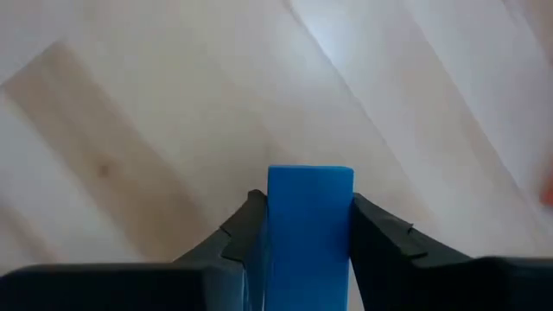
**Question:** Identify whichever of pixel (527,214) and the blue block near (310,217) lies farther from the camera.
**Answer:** pixel (527,214)

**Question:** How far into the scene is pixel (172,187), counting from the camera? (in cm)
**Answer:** 13.6 centimeters

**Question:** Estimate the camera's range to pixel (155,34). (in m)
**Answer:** 0.127 meters

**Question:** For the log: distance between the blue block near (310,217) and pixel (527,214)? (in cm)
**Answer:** 12.7 centimeters

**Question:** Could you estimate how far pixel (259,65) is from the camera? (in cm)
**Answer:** 13.0 centimeters

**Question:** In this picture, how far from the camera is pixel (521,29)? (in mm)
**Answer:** 132 millimeters

